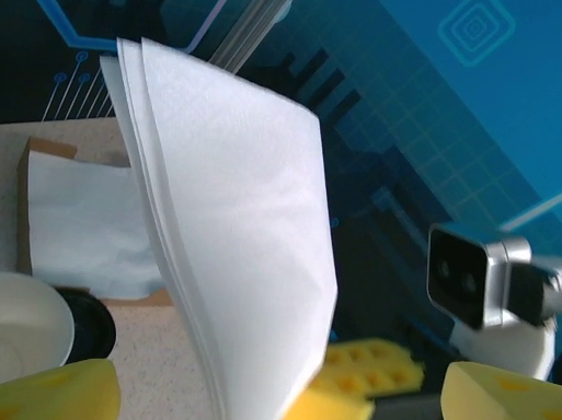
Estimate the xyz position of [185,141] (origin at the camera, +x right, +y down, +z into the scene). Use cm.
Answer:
(-2.9, -2.1, 13.1)

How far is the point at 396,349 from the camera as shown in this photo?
200mm

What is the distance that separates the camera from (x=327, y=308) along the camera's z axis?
0.516ft

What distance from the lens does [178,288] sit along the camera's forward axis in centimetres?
12.0

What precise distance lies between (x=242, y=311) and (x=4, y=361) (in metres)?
0.34

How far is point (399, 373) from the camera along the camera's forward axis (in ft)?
0.59

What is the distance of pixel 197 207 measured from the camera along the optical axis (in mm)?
128

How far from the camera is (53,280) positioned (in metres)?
0.47

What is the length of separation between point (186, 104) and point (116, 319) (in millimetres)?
464

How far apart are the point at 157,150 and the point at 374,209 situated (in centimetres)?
60.9

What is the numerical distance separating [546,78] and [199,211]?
57.1cm

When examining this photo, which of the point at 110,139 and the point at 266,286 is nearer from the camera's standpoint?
the point at 266,286

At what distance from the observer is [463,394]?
0.08 m

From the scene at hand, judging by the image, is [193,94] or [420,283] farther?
[420,283]

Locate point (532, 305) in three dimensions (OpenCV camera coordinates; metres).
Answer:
(0.101, 0.039, 0.171)

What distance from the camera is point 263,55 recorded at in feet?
2.46

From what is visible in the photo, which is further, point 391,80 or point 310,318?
point 391,80
